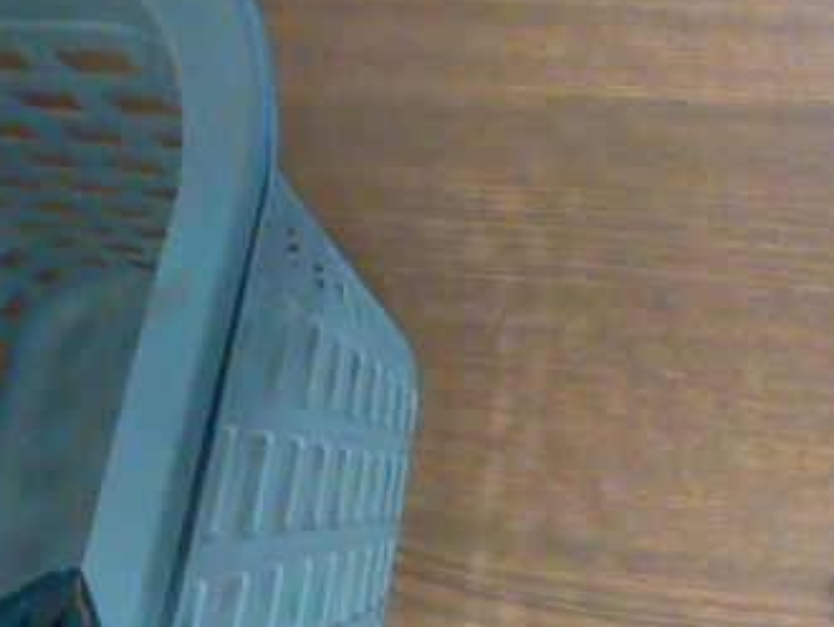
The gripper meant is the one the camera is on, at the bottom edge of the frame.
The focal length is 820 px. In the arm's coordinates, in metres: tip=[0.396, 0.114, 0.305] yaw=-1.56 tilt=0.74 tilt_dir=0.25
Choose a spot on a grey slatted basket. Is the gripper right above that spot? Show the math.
Grey slatted basket: pixel (54, 352)
Where the gripper would land: (642, 555)
Gap right in the picture: about -0.318 m
Gap up in the picture: about 0.103 m
Picture right, in the arm's axes = (cos(yaw), sin(yaw)) = (cos(-1.56), sin(-1.56)) = (0.011, -1.000)
Picture up, in the arm's axes = (-sin(yaw), cos(yaw)) = (1.000, 0.011)
Move = gap right * picture right + gap up * picture up = -0.318 * (0.011, -1.000) + 0.103 * (1.000, 0.011) = (0.100, 0.319) m
Target = tip + move = (0.396, 0.114) + (0.100, 0.319) = (0.496, 0.433) m
Length of the move = sqrt(0.100^2 + 0.319^2) = 0.334 m
Lined up (within 0.02 m)? 0.334 >= 0.02, so no
